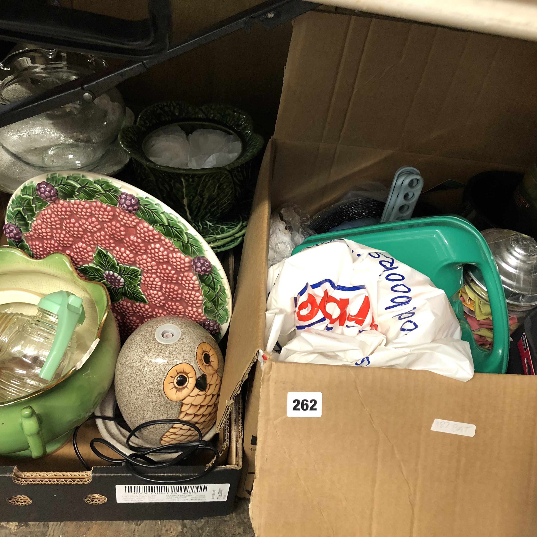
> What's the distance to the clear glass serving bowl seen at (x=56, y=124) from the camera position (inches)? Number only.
31
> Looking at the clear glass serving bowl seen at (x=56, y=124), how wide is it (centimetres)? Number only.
18
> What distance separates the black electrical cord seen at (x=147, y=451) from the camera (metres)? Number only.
0.72
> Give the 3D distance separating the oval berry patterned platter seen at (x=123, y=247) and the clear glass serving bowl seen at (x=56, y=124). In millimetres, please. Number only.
184
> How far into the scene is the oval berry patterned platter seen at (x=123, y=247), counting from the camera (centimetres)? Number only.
79
